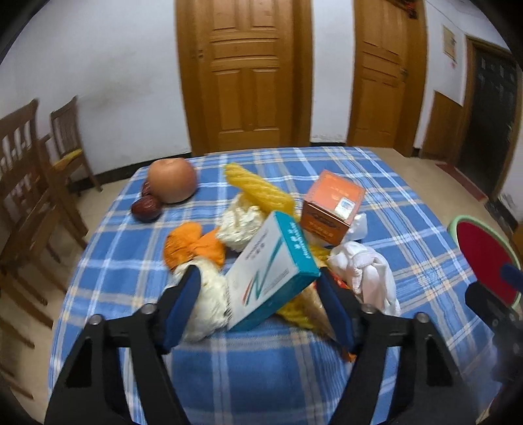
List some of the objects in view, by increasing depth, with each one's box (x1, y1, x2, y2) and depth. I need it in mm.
white and teal box: [226, 211, 320, 331], 110 mm
crumpled white plastic bag: [166, 256, 228, 342], 121 mm
white cloth: [327, 242, 401, 316], 126 mm
orange box: [300, 170, 365, 246], 151 mm
yellow corn cob: [225, 163, 295, 216], 180 mm
crumpled white plastic bag: [216, 193, 265, 252], 184 mm
orange cloth: [163, 222, 225, 270], 195 mm

